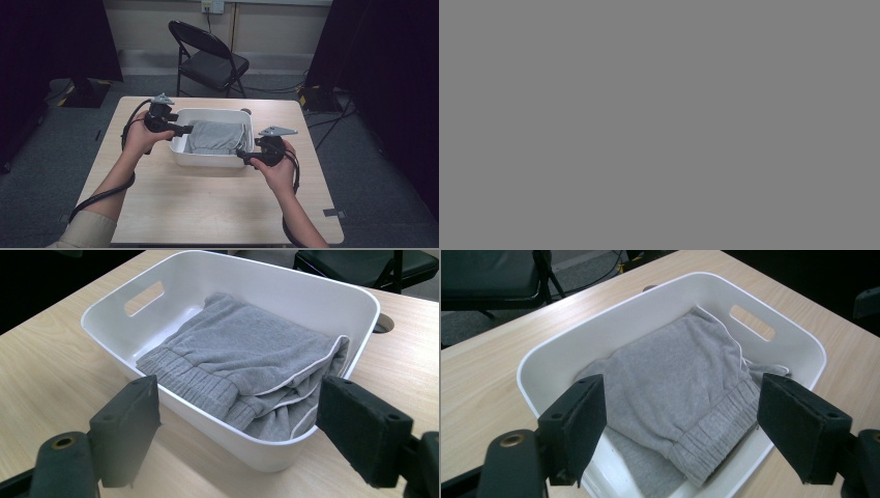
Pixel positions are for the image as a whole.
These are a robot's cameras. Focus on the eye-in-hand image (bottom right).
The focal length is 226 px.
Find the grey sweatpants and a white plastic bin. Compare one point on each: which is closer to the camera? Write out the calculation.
Grey sweatpants: at (684, 390), depth ≈ 26.5 cm
White plastic bin: at (552, 351), depth ≈ 21.8 cm
Depths: 21.8 < 26.5
Closer: white plastic bin
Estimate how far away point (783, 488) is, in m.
0.250
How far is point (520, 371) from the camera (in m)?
0.187
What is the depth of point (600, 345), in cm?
26.6
